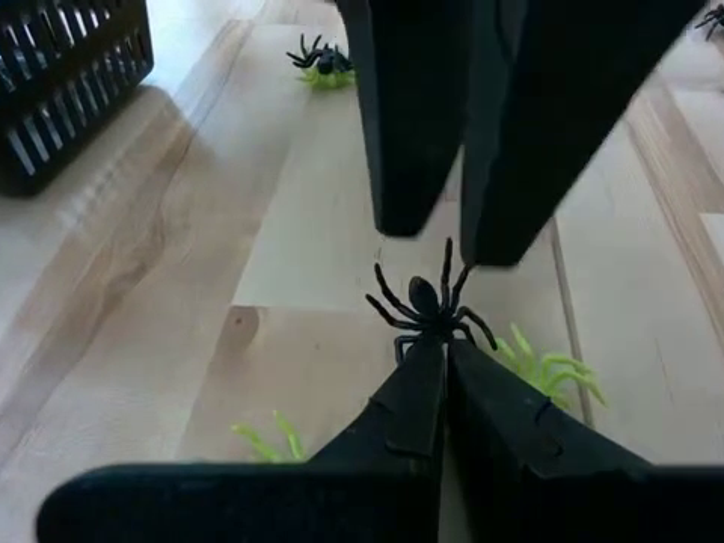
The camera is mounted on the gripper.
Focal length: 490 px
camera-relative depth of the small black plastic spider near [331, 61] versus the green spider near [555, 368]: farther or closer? Farther.
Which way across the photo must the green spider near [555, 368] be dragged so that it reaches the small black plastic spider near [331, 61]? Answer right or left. Left.
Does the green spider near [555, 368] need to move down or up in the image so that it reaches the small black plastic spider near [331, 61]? Up.
